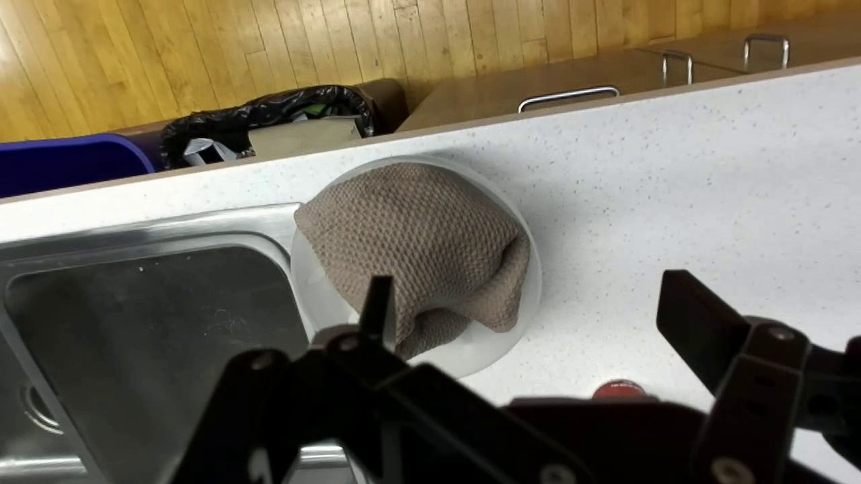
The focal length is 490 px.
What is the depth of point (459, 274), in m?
0.361
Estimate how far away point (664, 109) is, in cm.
39.4
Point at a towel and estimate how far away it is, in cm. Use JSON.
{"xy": [405, 222], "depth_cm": 35.1}
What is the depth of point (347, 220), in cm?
36.1
